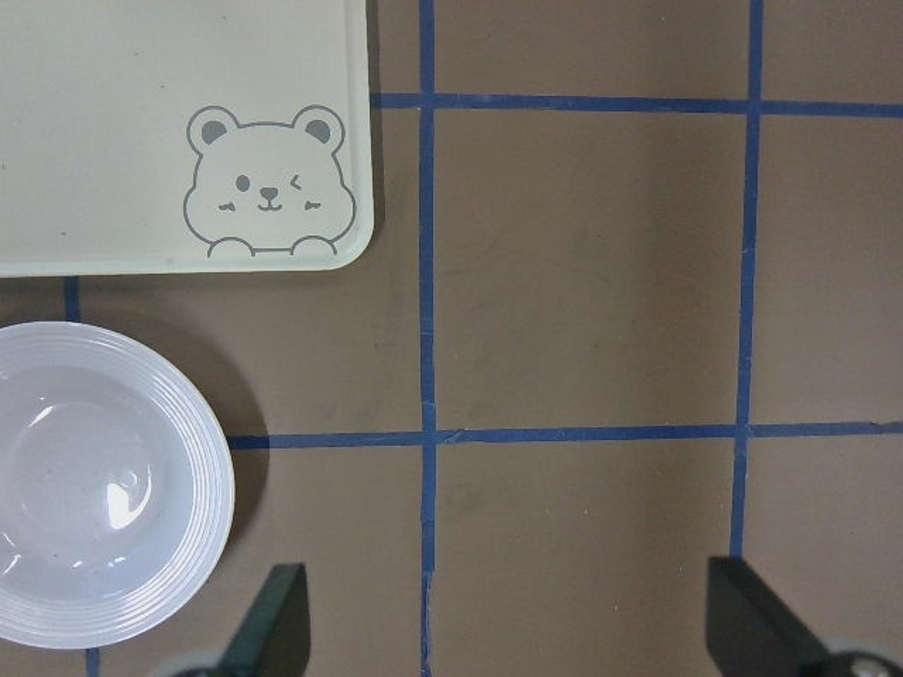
Input: The white round plate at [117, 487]: nearer than 200 millimetres to the end effector's fingertips? Yes or no?
Output: No.
